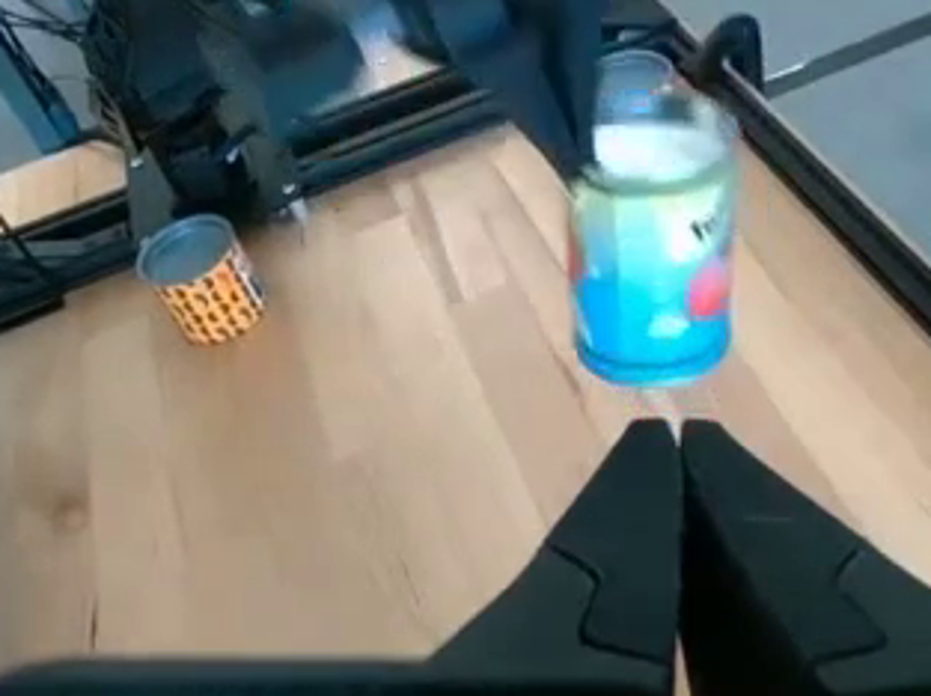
If you trim the photo inward from its right edge, which gets cut off first, the blue-labelled can at x=652, y=197 or the orange-labelled can at x=197, y=269?
the blue-labelled can
At a constant speed, which of the orange-labelled can at x=197, y=269 or the blue-labelled can at x=652, y=197 would the camera reach sooner if heading straight for it?
the blue-labelled can
Under the convention that brightness falls off with distance from the lens in a depth image, which object shows up more dimly, the orange-labelled can at x=197, y=269 or the blue-labelled can at x=652, y=197?
the orange-labelled can
If I tell a helper to swap the blue-labelled can at x=652, y=197 with the orange-labelled can at x=197, y=269, in which direction would they carry the blue-labelled can at x=652, y=197 across the image, right or left?
left
